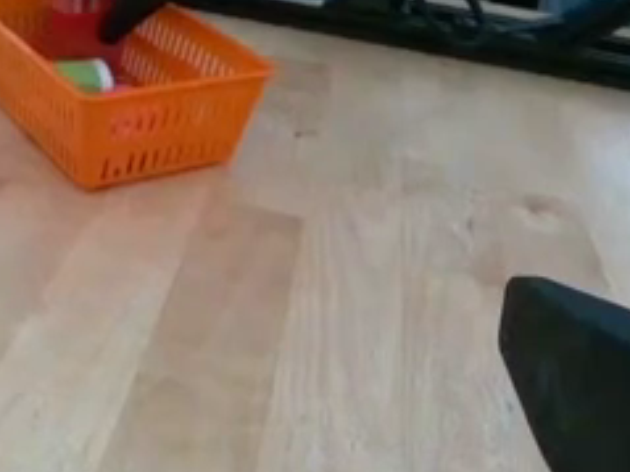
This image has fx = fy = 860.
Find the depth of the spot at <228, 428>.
29.0 cm
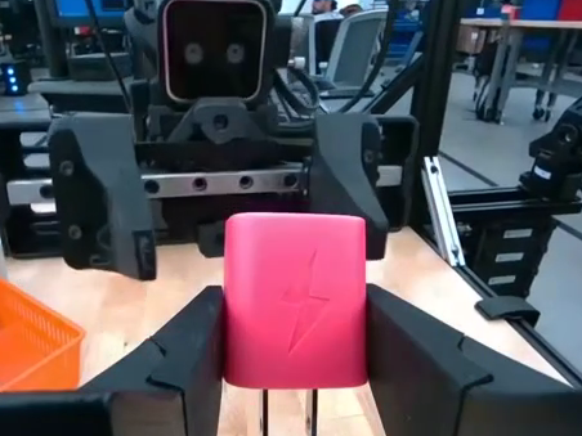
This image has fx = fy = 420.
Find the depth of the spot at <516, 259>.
68.0 cm
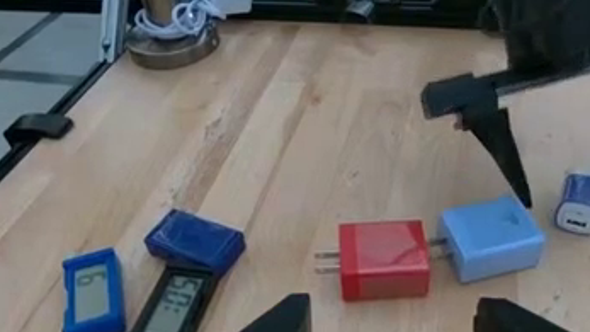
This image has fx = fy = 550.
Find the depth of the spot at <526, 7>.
31.8 cm
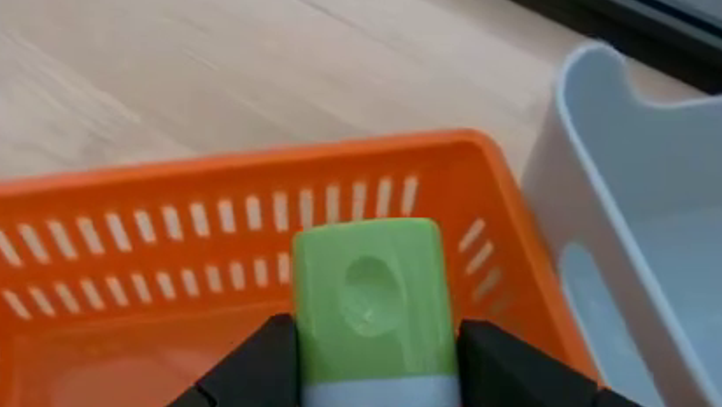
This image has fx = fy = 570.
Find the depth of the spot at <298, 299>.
10.2 cm
